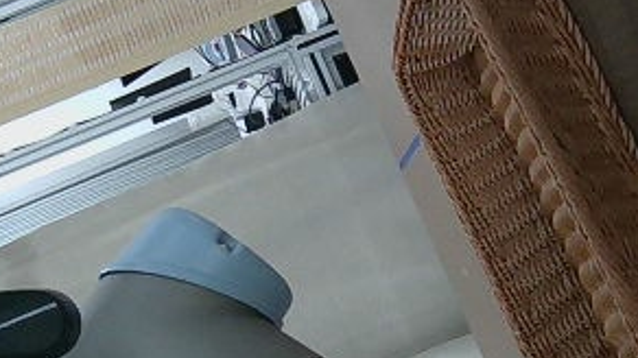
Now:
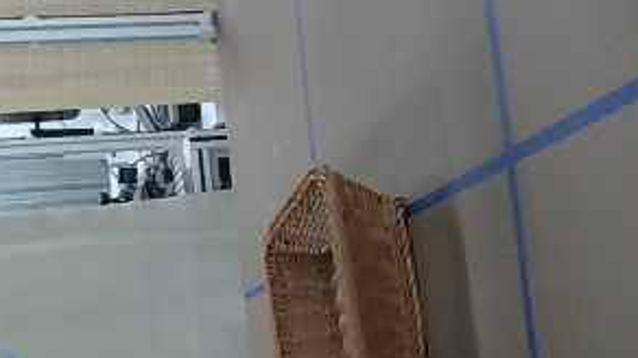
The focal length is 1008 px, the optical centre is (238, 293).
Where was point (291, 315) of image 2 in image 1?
[449, 137]
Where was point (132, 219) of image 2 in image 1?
[266, 146]
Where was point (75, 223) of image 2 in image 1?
[212, 168]
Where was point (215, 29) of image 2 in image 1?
out of view
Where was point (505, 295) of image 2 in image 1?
out of view
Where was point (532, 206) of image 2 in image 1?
out of view
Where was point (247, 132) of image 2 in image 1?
out of view
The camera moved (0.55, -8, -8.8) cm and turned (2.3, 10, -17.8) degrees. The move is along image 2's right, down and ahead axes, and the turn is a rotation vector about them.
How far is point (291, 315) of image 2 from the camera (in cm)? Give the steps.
In image 1: (449, 137)
Lens distortion: small
With the camera's turn undone = (449, 137) rotated by (-2.3, -10, 17.8) degrees = (302, 224)
Shift in y = 224 − 315 = -91 px
Pixels from centre = 224 − 293 = -69 px
Depth = (focal length × move down − pixels from centre × move ahead) / shift = (1008 × (-8) − (-69) × (-8.8)) / (-91) = (-8064 − 607.2) / (-91) = -8671.2 / (-91) = 95.3 cm
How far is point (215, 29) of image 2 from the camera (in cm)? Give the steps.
In image 1: out of view, so can't triangulate
Estimated depth ≈ 138.6 cm
